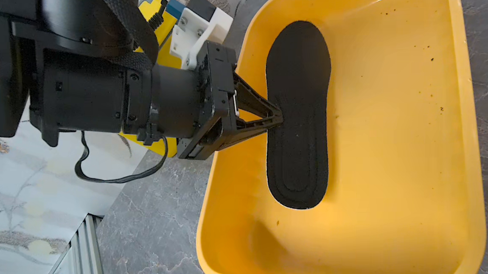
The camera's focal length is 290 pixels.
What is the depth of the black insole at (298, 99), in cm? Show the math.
Actual span: about 24.1 cm
Edge pixels: (298, 21), (298, 208)
Span in pixels = 208 - 21 = 187 px
Depth = focal length * actual span / span in pixels = 290 * 24.1 / 187 = 37.4 cm
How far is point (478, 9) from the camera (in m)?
0.28
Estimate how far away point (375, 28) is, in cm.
34.8
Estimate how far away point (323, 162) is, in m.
0.31
